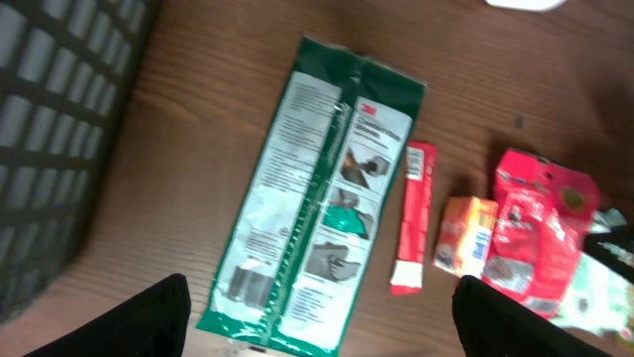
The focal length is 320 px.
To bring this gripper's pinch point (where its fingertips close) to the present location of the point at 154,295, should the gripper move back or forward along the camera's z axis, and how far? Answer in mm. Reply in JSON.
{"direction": "back", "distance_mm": 17}

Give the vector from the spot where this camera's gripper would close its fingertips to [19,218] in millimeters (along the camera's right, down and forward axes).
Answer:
(-177, -10, 94)

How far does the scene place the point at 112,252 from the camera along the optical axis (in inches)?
11.74

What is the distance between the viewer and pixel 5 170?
16.7 centimetres

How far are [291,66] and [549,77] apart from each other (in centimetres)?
29.4

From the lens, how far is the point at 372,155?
1.049 feet

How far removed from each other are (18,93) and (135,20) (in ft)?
0.420

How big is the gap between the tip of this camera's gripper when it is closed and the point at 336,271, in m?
0.220

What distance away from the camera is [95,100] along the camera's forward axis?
0.234 meters

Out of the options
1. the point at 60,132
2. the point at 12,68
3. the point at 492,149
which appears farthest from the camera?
the point at 492,149

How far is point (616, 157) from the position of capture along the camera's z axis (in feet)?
1.217

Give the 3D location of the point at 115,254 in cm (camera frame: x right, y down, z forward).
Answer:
(-19.1, 7.0, 29.8)

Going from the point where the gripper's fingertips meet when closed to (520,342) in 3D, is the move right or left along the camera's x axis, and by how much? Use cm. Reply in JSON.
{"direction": "right", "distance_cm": 4.2}

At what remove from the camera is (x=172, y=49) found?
1.027ft

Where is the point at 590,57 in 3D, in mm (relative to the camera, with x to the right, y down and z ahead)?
(318, -143, 373)

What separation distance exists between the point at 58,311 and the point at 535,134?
1.689 feet

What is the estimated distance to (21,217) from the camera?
19.1 cm

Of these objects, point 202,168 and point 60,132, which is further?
point 202,168

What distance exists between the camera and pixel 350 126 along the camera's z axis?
0.317 metres

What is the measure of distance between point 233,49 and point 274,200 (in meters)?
0.157

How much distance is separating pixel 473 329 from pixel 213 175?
273mm

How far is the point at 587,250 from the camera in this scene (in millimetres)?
265

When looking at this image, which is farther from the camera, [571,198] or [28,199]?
[571,198]

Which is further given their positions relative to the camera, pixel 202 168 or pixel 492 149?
pixel 492 149

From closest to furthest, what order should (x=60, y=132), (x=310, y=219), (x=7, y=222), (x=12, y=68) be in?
(x=12, y=68), (x=7, y=222), (x=60, y=132), (x=310, y=219)

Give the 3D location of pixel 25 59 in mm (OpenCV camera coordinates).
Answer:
(-147, -59, 159)

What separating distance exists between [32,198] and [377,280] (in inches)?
11.24
